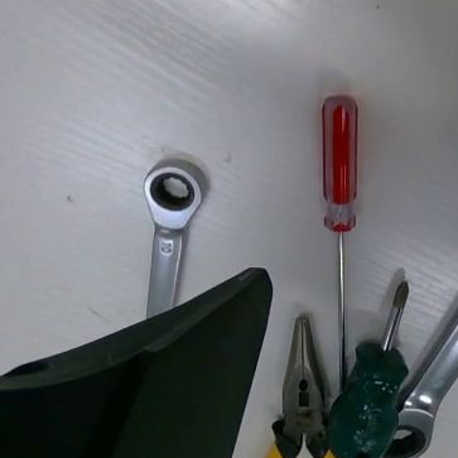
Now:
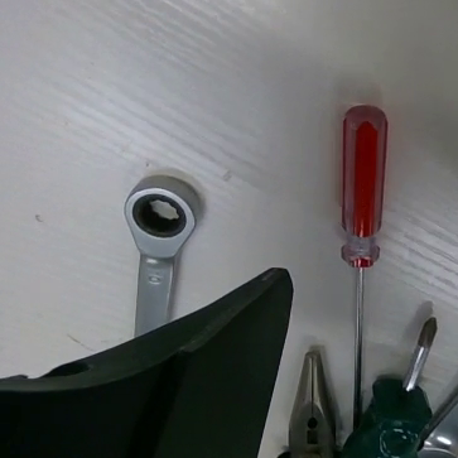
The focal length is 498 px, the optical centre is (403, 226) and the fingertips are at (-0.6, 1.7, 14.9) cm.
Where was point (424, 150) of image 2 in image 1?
[389, 131]
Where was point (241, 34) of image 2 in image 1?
[239, 41]
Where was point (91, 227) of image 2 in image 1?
[113, 204]
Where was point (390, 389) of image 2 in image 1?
[371, 351]
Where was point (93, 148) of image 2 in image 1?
[117, 135]
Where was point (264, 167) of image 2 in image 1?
[258, 149]
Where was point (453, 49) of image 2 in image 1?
[407, 49]
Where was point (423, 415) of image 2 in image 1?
[400, 370]
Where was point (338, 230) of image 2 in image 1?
[321, 201]
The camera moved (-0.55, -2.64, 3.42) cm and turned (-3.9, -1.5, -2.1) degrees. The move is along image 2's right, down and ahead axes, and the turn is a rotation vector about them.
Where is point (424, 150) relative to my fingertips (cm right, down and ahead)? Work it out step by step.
Match in image 1: (389, 131)
Lens distortion: small
With the camera's turn undone = (389, 131) rotated by (3.9, 1.5, 2.1) degrees = (406, 95)
Disparity in y = 95 - 150 = -55 px
Pixels from centre = 95 - 226 = -131 px
Depth = (focal length × move down - pixels from centre × move ahead) / disparity = (498 × (-2.64) - (-131) × 3.42) / (-55) = (-1314.72 - (-448.02)) / (-55) = -866.7 / (-55) = 15.8 cm
Right of the camera = (x - centre x) × depth / focal length = (424 - 403) × 15.8 / 498 = 0.7 cm
Down from the camera = (y - centre y) × depth / focal length = (150 - 226) × 15.8 / 498 = -2.4 cm
Offset = (right, down, depth) - fingertips = (0.7, -2.4, 15.8) - (-0.6, 1.7, 14.9) = (1.3, -4.1, 0.9) cm
Would closing now pinch that exact spot? no
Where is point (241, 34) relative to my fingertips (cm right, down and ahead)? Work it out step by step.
Match in image 1: (239, 41)
Lens distortion: small
With the camera's turn undone = (239, 41) rotated by (3.9, 1.5, 2.1) degrees = (257, -3)
Disparity in y = -3 - 34 = -37 px
Pixels from centre = -3 - 226 = -229 px
Depth = (focal length × move down - pixels from centre × move ahead) / disparity = (498 × (-2.64) - (-229) × 3.42) / (-37) = (-1314.72 - (-783.18)) / (-37) = -531.54 / (-37) = 14.4 cm
Right of the camera = (x - centre x) × depth / focal length = (241 - 403) × 14.4 / 498 = -4.7 cm
Down from the camera = (y - centre y) × depth / focal length = (34 - 226) × 14.4 / 498 = -5.6 cm
Offset = (right, down, depth) - fingertips = (-4.7, -5.6, 14.4) - (-0.6, 1.7, 14.9) = (-4.1, -7.3, -0.5) cm
Would closing now pinch that exact spot? no
